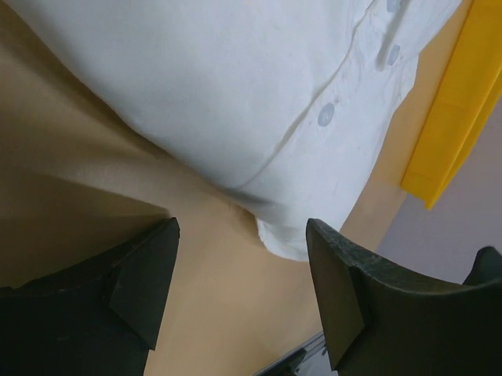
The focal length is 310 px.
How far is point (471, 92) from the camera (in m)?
0.415
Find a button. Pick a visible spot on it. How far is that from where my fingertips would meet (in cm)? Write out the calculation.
Where the fingertips would meet: at (241, 225), depth ~ 14.9 cm
Button: at (325, 117), depth ~ 15.0 cm
Forward = object depth - fingertip depth = 15.0 - 14.9 = 0.1 cm
Right of the fingertips ~ 4.1 cm
Down from the fingertips ~ -5.3 cm
Straight-line distance = sqrt(forward**2 + right**2 + down**2) = sqrt(0.1**2 + 4.1**2 + (-5.3)**2) = 6.7 cm
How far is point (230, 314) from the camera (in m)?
0.253
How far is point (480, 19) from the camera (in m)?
0.380
